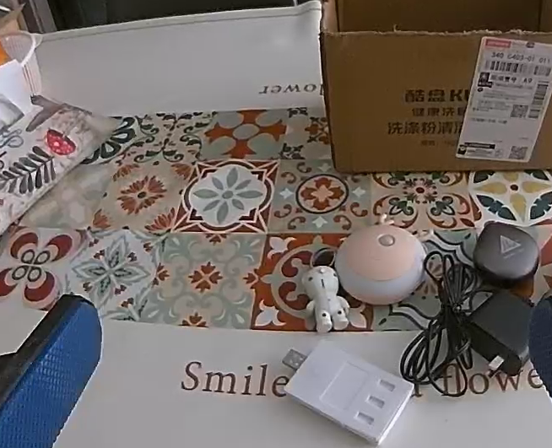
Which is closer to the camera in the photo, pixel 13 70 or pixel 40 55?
pixel 13 70

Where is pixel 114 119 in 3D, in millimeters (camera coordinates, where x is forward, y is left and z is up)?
(593, 195, 121)

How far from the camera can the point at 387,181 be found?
484mm

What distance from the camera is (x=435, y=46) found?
1.241ft

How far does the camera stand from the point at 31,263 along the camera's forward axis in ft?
1.560

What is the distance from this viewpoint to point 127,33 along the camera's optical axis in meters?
0.812

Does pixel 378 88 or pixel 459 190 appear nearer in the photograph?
pixel 378 88

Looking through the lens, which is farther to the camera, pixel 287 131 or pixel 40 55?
pixel 40 55

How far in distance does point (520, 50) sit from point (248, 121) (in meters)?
0.316

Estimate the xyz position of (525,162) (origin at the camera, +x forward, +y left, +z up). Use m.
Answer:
(0.451, -0.236, 0.054)

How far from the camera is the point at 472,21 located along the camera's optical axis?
0.485 meters

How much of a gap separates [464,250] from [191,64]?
47.0 centimetres

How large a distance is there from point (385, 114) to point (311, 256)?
0.138 metres

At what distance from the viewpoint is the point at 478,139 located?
439 mm

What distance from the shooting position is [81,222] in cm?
50.6

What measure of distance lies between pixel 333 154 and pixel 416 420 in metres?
0.258

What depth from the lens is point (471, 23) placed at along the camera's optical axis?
0.486m
